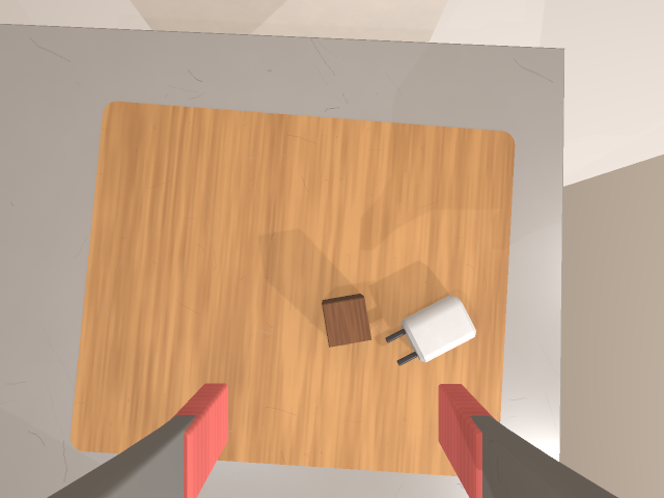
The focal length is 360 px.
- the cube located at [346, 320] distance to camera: 25 centimeters.
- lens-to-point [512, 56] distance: 29 centimeters.
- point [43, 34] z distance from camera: 29 centimeters.
